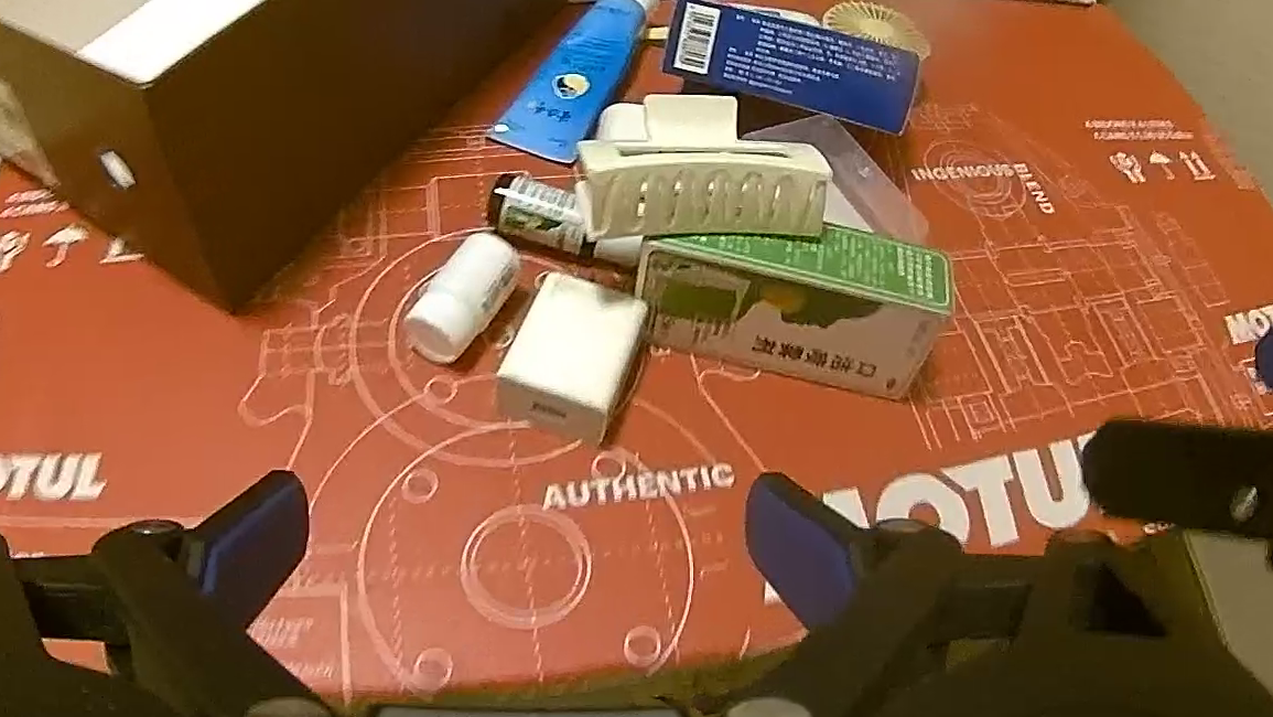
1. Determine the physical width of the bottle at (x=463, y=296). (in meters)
That'd be about 0.029 m.
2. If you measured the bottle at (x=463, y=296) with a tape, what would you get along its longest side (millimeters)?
Probably 56 mm.
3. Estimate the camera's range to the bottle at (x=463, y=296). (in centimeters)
Close to 30.4 cm.
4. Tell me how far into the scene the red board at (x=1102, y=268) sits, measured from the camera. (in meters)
The camera is 0.348 m from the red board at (x=1102, y=268).
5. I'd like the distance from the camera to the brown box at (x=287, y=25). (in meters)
I'd estimate 0.279 m.
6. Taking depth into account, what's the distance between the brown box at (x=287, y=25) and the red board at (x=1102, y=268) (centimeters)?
About 39.7 cm apart.
